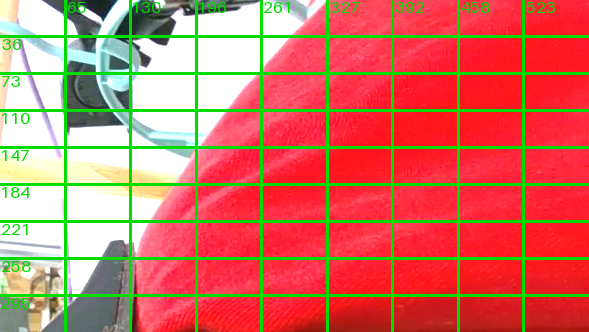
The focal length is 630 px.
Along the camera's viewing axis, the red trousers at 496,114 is 0.12m out.
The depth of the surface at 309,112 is 0.12m.
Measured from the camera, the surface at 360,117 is 0.12m away.
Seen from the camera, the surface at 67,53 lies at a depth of 0.44m.
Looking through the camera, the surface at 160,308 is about 0.09m away.
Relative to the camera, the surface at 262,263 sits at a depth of 0.09m.
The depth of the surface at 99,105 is 0.48m.
